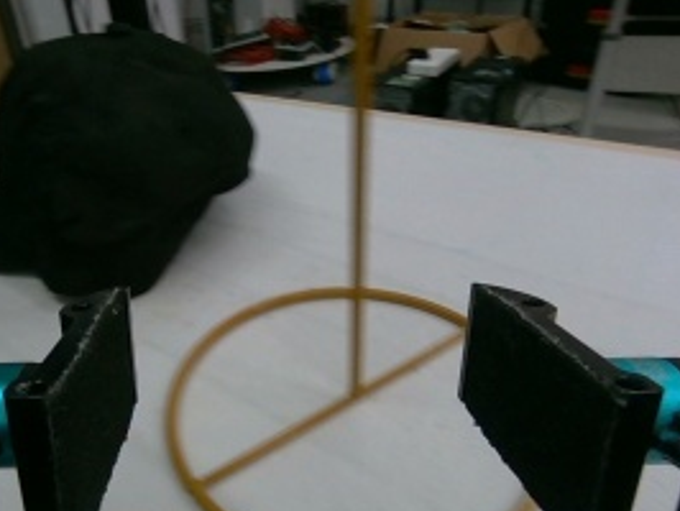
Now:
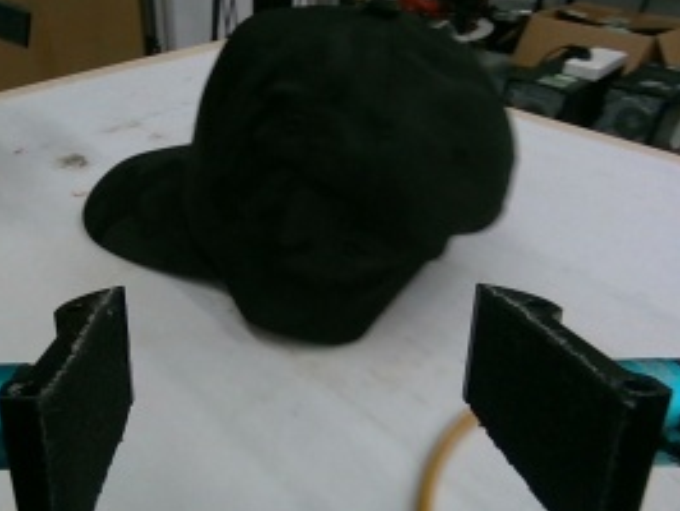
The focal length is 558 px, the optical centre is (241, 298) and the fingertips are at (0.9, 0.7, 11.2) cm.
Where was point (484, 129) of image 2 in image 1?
[204, 108]
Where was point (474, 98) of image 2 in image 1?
[191, 87]
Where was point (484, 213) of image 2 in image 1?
[219, 173]
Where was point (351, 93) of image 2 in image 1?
[85, 95]
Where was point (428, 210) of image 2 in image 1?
[165, 175]
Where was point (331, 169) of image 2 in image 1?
[80, 156]
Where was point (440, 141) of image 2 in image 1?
[164, 122]
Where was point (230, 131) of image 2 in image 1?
[7, 142]
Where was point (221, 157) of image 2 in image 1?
[5, 165]
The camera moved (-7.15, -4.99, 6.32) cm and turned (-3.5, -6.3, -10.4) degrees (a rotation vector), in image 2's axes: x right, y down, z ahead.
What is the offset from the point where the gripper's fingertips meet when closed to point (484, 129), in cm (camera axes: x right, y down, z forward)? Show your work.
Same point in image 1: (204, 108)
Lens distortion: small
Corrected for the turn = (204, 108) rotated by (3.5, 6.3, 10.4) degrees = (304, 71)
Shift in x = 304 − 484 = -180 px
Pixels from centre = 304 − 241 = 63 px
Depth = (focal length × move right − pixels from centre × move ahead) ÷ shift = (558 × (-7.15) − 63 × 6.32) ÷ (-180) = (-3989.7 − 398.16) ÷ (-180) = -4387.86 ÷ (-180) = 24.4 cm
Right of the camera = (x − centre x) × depth ÷ focal length = (484 − 241) × 24.4 ÷ 558 = 10.6 cm
Down from the camera = (y − centre y) × depth ÷ focal length = (129 − 298) × 24.4 ÷ 558 = -7.4 cm
Offset = (right, down, depth) − fingertips = (10.6, -7.4, 24.4) − (0.9, 0.7, 11.2) = (9.7, -8.1, 13.2) cm
If I closed now, would that point be between the fingertips? no
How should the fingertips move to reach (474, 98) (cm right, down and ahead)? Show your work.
Same point in image 1: (191, 87)
Lens distortion: small
Corrected for the turn = (191, 87) rotated by (3.5, 6.3, 10.4) degrees = (295, 47)
Shift in x = 295 − 474 = -179 px
Pixels from centre = 295 − 241 = 54 px
Depth = (focal length × move right − pixels from centre × move ahead) ÷ shift = (558 × (-7.15) − 54 × 6.32) ÷ (-179) = (-3989.7 − 341.28) ÷ (-179) = -4330.98 ÷ (-179) = 24.2 cm
Right of the camera ≈ 10.2 cm
Down from the camera ≈ -8.8 cm
Offset = (right, down, depth) − fingertips = (10.2, -8.8, 24.2) − (0.9, 0.7, 11.2) = (9.3, -9.5, 13.0) cm
If I closed now, would that point be between the fingertips? no
